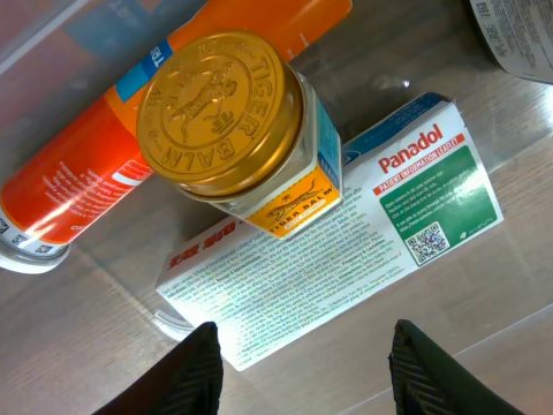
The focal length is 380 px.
the white cap offset from gripper (L/R): 99 millimetres left
gripper move toward the gold-lidded jar at [222, 102]: 19 millimetres left, 56 millimetres up, 17 millimetres forward
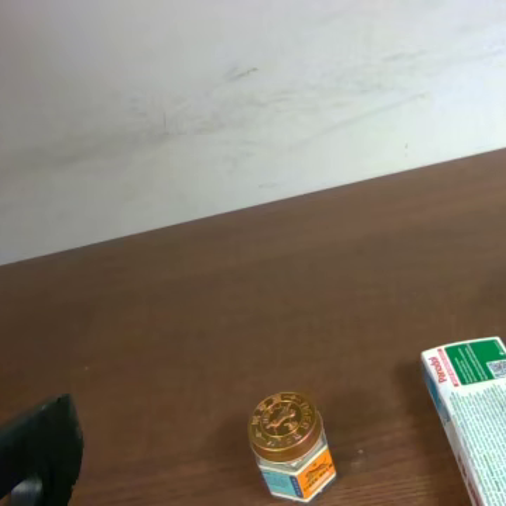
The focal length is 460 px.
the gold lid offset from gripper (L/R): 10 millimetres left
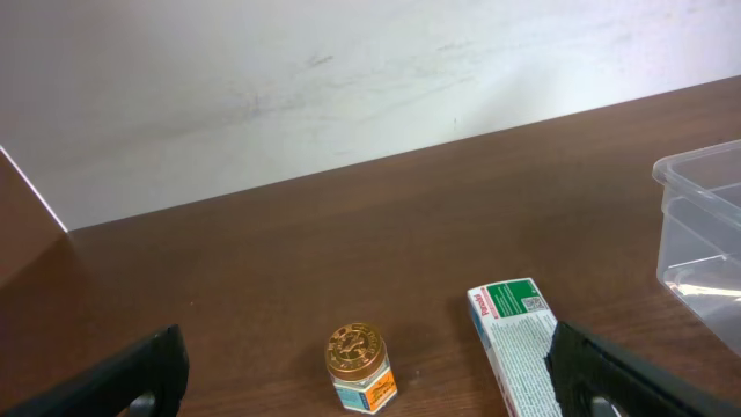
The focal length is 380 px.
the small gold-lidded jar offset from gripper (L/R): 7 millimetres left
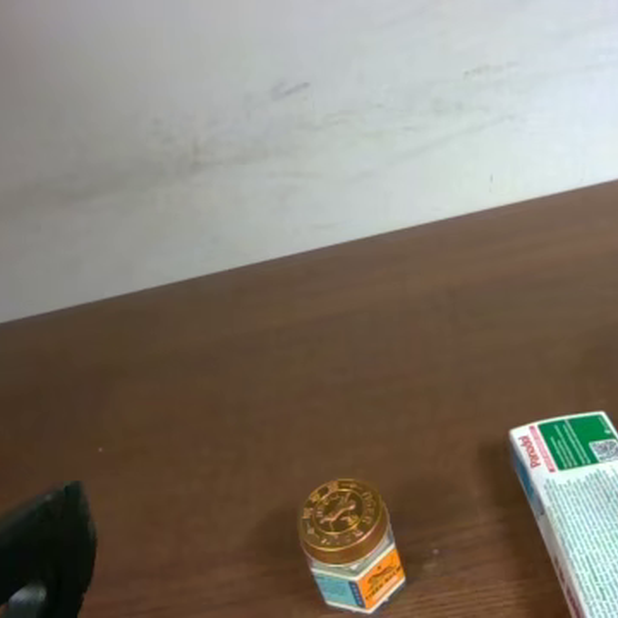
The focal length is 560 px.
the small gold-lidded jar offset from gripper (L/R): 7 millimetres left
